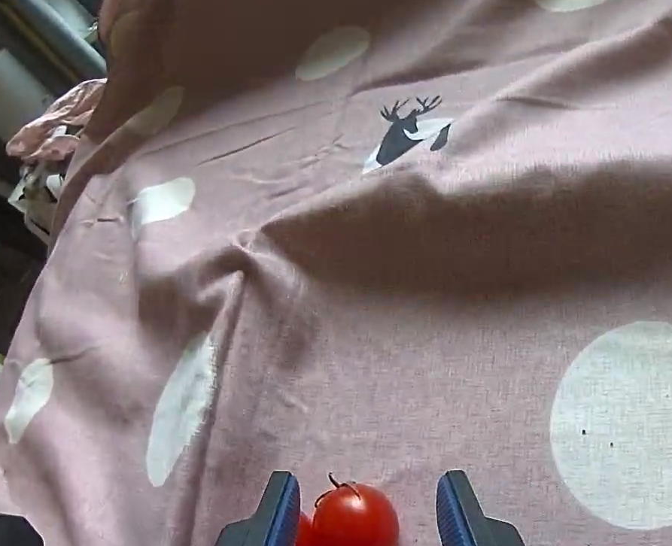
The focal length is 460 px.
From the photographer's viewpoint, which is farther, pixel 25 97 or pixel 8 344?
pixel 8 344

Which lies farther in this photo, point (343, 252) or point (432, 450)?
point (343, 252)

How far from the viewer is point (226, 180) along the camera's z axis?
1.010 ft

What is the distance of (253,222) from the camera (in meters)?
0.262

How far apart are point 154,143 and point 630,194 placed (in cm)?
40.1

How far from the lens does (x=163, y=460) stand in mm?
172

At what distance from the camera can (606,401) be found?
12.6 centimetres

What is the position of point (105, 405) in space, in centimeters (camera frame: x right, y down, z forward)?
(-13.1, 6.8, 23.0)

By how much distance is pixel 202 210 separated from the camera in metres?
0.298

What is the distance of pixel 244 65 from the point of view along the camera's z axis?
0.405 m

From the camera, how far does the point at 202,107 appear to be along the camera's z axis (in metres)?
0.408

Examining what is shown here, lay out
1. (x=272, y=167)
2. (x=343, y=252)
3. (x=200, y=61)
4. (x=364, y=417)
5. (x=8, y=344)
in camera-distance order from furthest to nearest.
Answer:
(x=8, y=344) > (x=200, y=61) > (x=272, y=167) > (x=343, y=252) > (x=364, y=417)

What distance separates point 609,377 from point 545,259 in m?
0.048

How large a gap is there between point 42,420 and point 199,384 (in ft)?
0.557

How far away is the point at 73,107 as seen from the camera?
0.547 m

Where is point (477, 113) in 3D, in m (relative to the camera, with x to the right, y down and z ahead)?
(0.061, -0.073, 0.193)

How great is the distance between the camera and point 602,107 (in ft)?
0.614

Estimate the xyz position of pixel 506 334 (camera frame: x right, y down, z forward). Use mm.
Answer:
(61, 21, 156)

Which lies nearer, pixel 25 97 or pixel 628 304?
pixel 628 304

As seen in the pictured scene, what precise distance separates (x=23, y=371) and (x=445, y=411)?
32.8cm

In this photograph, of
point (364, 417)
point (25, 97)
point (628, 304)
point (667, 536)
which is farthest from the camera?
point (25, 97)

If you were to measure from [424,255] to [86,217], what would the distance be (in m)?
0.340

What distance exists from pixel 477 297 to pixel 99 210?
0.352 m
